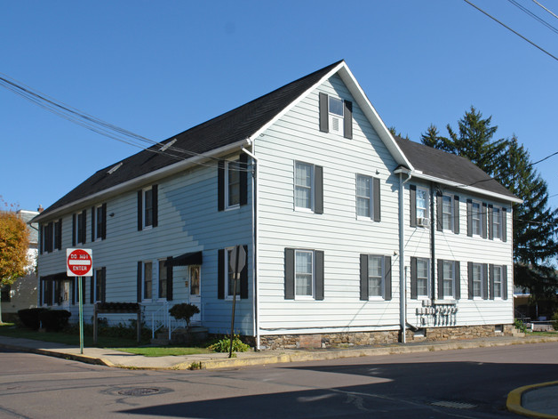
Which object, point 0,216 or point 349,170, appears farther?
point 0,216

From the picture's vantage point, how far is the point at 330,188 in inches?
804

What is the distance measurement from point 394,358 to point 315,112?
27.6 ft

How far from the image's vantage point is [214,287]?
19260mm

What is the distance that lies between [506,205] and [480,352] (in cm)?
1202

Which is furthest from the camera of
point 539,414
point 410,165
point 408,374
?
point 410,165

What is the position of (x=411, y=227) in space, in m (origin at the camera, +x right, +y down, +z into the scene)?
(5.20, 0.70, 23.45)

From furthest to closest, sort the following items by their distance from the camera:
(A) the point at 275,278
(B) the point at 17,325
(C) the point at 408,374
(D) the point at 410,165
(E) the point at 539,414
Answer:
(B) the point at 17,325
(D) the point at 410,165
(A) the point at 275,278
(C) the point at 408,374
(E) the point at 539,414

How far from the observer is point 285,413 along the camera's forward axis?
8195 millimetres

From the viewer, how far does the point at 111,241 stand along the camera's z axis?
25.8m

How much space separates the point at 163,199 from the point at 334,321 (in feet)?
25.7

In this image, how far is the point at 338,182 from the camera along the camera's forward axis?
68.0ft

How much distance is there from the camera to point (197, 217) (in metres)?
20.4

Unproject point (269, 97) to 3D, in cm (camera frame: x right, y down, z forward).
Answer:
(-34, -411, 2200)

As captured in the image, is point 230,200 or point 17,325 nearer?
point 230,200

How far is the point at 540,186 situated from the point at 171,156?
38.1 meters

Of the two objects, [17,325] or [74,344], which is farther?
[17,325]

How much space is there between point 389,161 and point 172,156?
26.7 feet

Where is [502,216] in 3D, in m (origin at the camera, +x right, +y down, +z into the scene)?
(10.92, 0.35, 29.23)

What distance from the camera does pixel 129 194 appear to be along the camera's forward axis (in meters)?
24.8

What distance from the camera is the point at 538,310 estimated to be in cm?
5284

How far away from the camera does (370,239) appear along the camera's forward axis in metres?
21.6

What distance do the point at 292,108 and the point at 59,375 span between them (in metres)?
11.1
